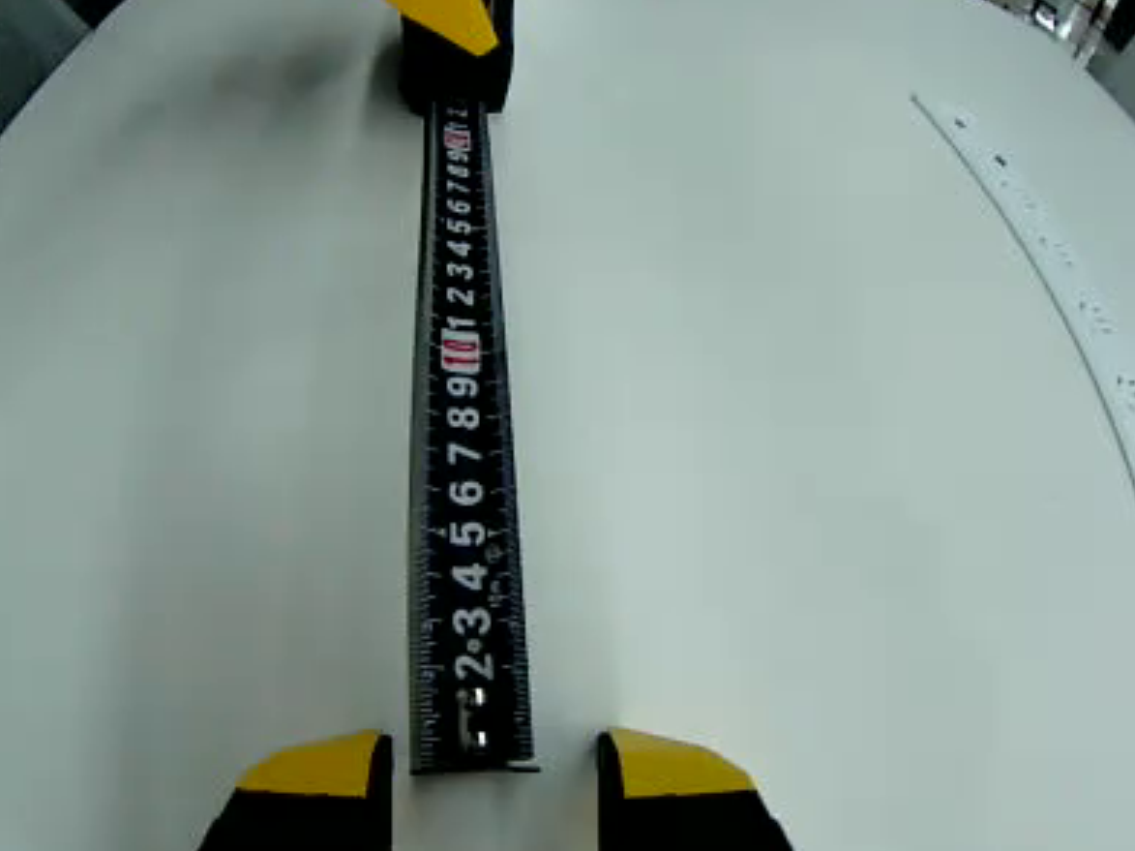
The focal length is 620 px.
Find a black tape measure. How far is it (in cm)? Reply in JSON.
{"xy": [468, 550], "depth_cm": 13.4}
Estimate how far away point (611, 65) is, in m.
0.25
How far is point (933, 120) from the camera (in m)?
0.26
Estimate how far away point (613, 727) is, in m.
0.12
